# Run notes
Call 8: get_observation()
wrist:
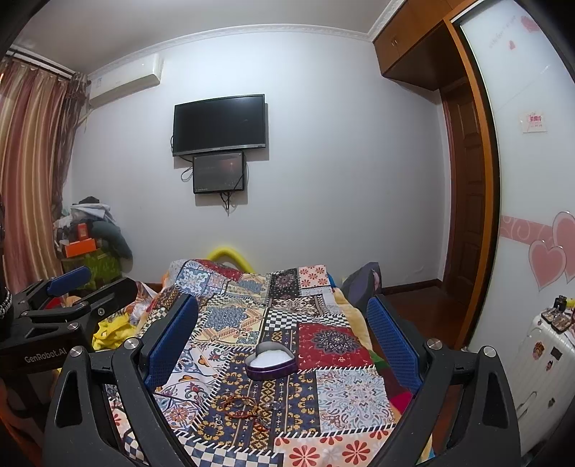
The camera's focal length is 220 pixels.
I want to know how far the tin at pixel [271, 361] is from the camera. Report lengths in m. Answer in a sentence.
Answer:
The distance between the lens and the tin at pixel [271, 361] is 0.40 m.
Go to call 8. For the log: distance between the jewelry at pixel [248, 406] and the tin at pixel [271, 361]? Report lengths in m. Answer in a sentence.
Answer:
The actual distance between the jewelry at pixel [248, 406] and the tin at pixel [271, 361] is close to 0.12 m.
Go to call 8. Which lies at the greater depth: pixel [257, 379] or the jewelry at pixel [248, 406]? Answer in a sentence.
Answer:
Between pixel [257, 379] and the jewelry at pixel [248, 406], the more distant from the lens is pixel [257, 379].
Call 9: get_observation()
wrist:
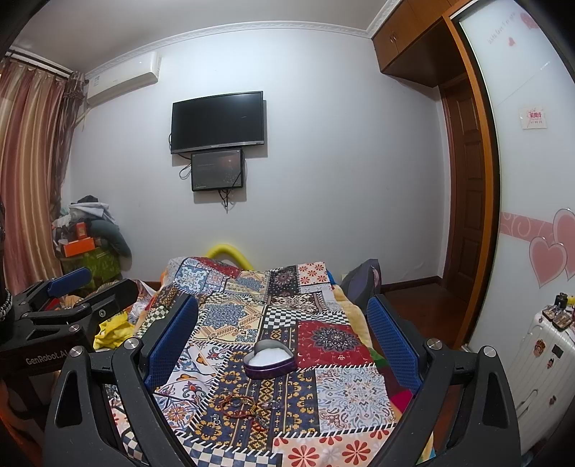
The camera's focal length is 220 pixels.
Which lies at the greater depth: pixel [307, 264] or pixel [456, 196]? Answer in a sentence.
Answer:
As for pixel [307, 264] and pixel [456, 196], the farther away is pixel [456, 196].
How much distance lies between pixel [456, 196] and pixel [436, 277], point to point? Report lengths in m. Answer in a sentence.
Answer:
The 3D distance between pixel [456, 196] and pixel [436, 277] comes to 0.85 m.
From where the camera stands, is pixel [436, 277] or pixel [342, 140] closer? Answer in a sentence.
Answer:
Pixel [436, 277] and pixel [342, 140] differ in depth, and the closer of them is pixel [342, 140].
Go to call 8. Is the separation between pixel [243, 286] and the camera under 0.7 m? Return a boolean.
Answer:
False
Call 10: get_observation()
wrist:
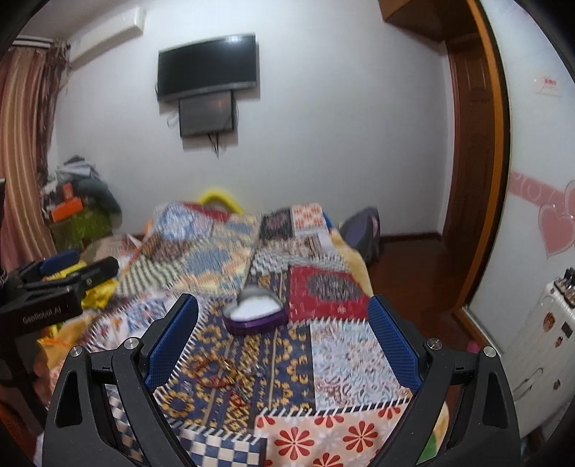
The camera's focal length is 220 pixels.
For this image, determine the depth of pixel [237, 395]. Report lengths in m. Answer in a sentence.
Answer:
The estimated depth of pixel [237, 395] from the camera is 0.22 m.
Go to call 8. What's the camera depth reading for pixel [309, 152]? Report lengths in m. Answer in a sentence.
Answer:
The distance from the camera to pixel [309, 152] is 1.59 m.
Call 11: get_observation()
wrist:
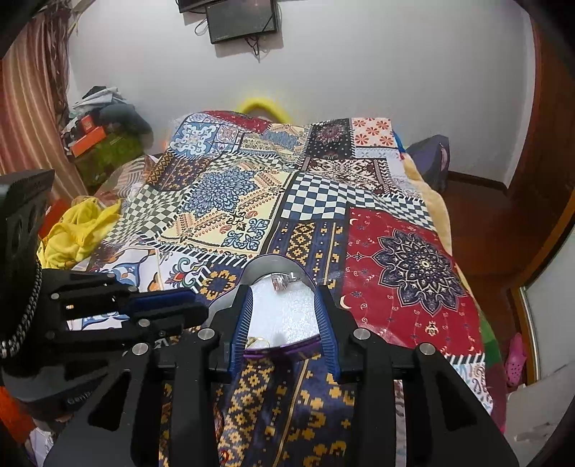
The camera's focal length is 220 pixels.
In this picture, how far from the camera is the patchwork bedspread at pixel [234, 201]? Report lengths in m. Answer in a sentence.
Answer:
From where the picture was taken, the patchwork bedspread at pixel [234, 201] is about 0.32 m away.
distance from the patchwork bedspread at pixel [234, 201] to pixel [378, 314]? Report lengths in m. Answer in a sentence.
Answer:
The actual distance between the patchwork bedspread at pixel [234, 201] and pixel [378, 314] is close to 0.25 m.
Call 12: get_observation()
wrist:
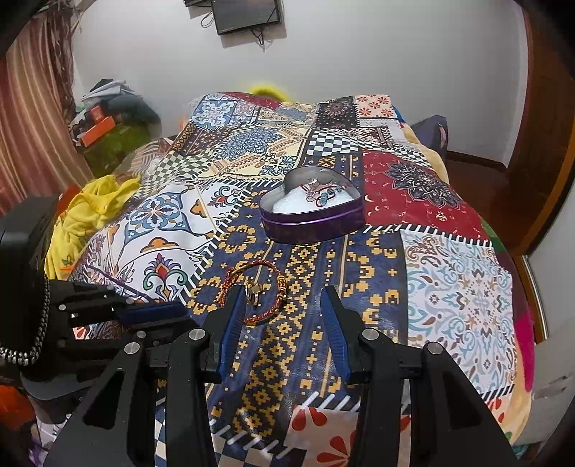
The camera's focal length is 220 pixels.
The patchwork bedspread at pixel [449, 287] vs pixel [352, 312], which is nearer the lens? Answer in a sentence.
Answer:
Out of the patchwork bedspread at pixel [449, 287] and pixel [352, 312], closest to the camera is pixel [352, 312].
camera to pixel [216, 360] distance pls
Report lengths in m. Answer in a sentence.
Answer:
In camera coordinates, pixel [216, 360] has a depth of 0.07 m.
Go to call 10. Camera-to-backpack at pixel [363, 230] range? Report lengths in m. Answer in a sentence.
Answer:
In camera coordinates, the backpack at pixel [363, 230] has a depth of 1.48 m.
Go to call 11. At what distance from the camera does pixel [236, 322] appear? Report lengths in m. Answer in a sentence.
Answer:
The depth of pixel [236, 322] is 0.09 m.
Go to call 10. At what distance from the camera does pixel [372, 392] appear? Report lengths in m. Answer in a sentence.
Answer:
The photo places pixel [372, 392] at a depth of 0.20 m.
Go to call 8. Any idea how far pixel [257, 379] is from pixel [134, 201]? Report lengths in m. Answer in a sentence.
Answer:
The Euclidean distance from pixel [257, 379] to pixel [134, 201] measures 1.82 m.
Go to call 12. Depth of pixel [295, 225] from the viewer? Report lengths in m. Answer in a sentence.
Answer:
Measured from the camera, pixel [295, 225] is 0.20 m away.
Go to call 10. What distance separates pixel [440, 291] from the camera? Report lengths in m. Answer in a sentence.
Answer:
Relative to the camera, pixel [440, 291] sits at a depth of 1.23 m.
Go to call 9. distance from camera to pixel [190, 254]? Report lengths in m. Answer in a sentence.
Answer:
The z-distance from the camera to pixel [190, 254] is 1.69 m.
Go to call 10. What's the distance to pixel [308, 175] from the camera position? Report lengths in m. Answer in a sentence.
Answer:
The camera is separated from pixel [308, 175] by 1.57 m.
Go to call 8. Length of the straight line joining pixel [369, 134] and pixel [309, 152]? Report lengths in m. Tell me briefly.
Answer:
Straight-line distance, pixel [369, 134] to pixel [309, 152]: 0.54 m.
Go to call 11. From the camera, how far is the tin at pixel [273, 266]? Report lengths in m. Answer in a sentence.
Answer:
The camera is separated from the tin at pixel [273, 266] by 0.21 m.
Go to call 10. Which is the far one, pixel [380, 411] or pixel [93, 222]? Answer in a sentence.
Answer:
Between pixel [93, 222] and pixel [380, 411], the one that lies farther from the camera is pixel [93, 222].
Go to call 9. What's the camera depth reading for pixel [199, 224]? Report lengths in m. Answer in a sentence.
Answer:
The range from the camera to pixel [199, 224] is 1.65 m.
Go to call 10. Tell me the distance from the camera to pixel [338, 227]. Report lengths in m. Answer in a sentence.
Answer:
The range from the camera to pixel [338, 227] is 1.71 m.
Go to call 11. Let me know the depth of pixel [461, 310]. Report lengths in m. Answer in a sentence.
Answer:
The photo places pixel [461, 310] at a depth of 0.16 m.
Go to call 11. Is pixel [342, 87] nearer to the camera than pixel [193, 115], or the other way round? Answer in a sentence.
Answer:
In the comparison between pixel [193, 115] and pixel [342, 87], the closer to the camera is pixel [193, 115].
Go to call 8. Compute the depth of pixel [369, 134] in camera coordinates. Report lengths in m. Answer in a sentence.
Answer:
As far as I can tell, pixel [369, 134] is 1.57 m from the camera.
